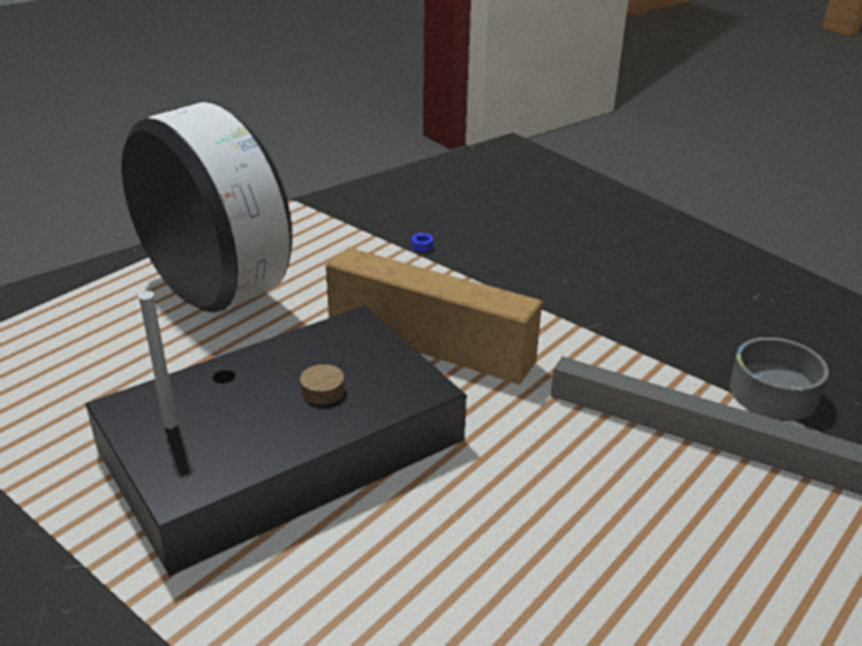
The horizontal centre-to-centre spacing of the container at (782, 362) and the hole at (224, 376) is 0.210 metres.
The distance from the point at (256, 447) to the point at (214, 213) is 0.102 metres.
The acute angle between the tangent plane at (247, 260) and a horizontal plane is 84 deg.
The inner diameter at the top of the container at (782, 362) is 0.031 metres.
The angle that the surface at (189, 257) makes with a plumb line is 0 deg.
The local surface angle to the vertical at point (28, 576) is 90 deg.
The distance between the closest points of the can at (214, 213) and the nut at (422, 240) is 0.076 metres.
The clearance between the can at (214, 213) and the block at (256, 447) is 0.033 metres.
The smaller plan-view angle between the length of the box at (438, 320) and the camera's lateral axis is 28 deg.
